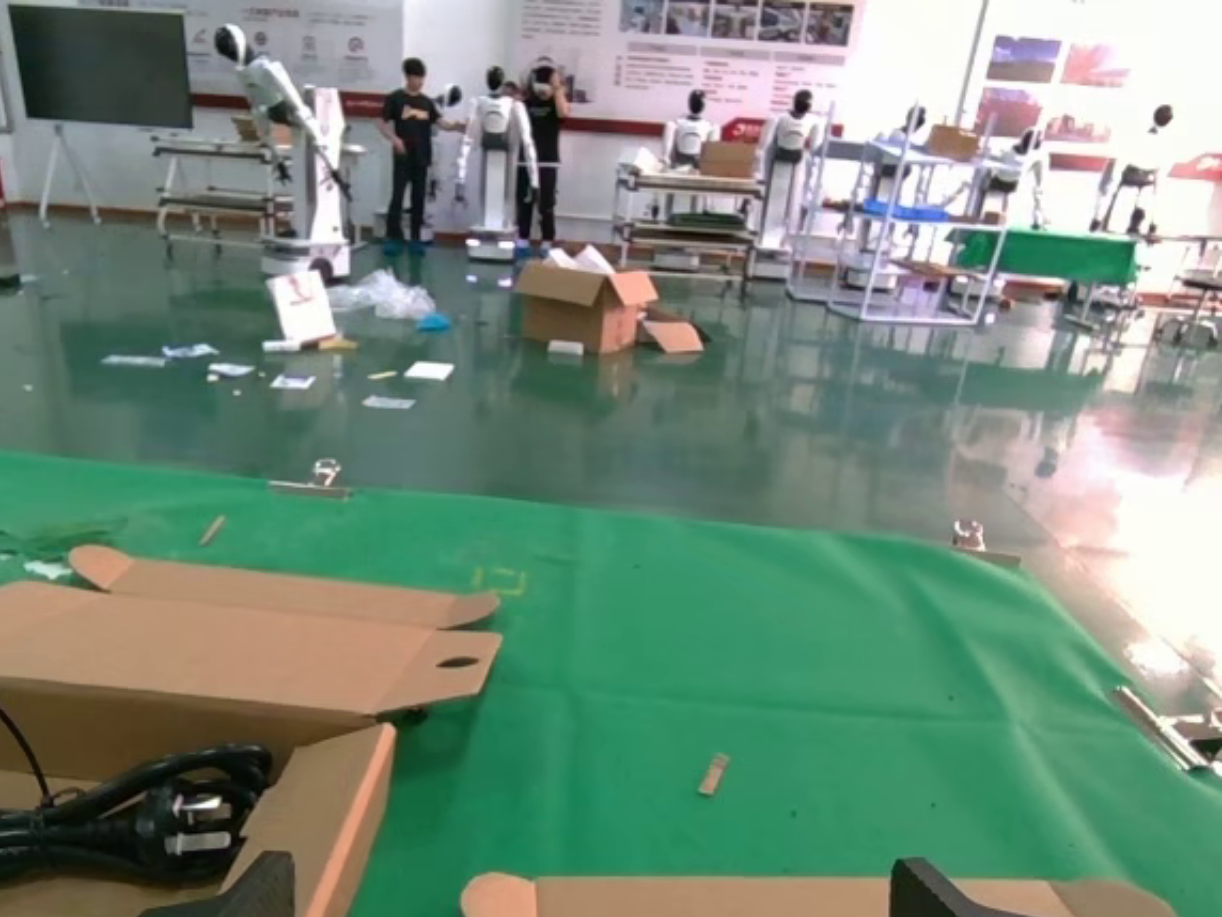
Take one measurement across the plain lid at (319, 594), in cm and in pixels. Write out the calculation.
Actual size ≈ 29.5 cm
Edges: (70, 565), (488, 615)
Apparent size = √((488 - 70)² + (615 - 565)²) = 421 px
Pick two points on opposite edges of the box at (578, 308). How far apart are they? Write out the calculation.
Actual size ≈ 56.5 cm
Edges: (525, 303), (637, 314)
Apparent size = √((637 - 525)² + (314 - 303)²) = 113 px
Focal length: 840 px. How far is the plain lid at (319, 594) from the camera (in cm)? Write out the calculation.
Depth = focal length · actual size / apparent size = 840 · 29.5 / 421 = 58.9 cm
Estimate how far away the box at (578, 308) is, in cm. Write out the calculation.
Depth = focal length · actual size / apparent size = 840 · 56.5 / 113 = 420.0 cm
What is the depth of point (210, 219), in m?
5.67
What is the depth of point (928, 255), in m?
4.88
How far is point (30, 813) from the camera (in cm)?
36.0
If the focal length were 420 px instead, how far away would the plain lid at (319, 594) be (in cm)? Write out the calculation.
Depth = focal length · actual size / apparent size = 420 · 29.5 / 421 = 29.4 cm
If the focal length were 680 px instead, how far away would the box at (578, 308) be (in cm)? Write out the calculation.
Depth = focal length · actual size / apparent size = 680 · 56.5 / 113 = 340.0 cm
